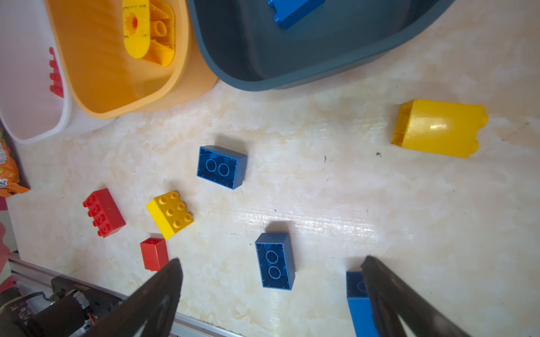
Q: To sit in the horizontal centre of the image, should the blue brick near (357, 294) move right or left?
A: left
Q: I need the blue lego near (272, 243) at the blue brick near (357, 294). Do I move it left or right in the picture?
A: right
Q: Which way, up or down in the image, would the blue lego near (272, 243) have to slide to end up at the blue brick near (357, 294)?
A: down
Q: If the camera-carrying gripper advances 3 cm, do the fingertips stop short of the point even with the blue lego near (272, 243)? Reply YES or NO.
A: YES
